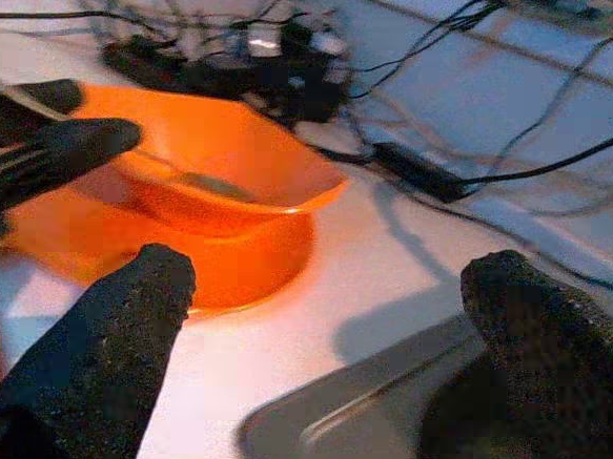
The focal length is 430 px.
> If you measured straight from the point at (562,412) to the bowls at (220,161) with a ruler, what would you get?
34.4 centimeters.
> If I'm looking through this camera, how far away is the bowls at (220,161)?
38.0 centimeters.
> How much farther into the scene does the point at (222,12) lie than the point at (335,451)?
51.8 centimeters.
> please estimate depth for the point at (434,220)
50.3 centimeters.
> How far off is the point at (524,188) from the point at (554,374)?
51.0 centimeters.
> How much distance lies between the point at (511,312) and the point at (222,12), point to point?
77.0 centimeters.
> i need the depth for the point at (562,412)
7.1 centimeters.
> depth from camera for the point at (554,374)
7.3 centimeters.
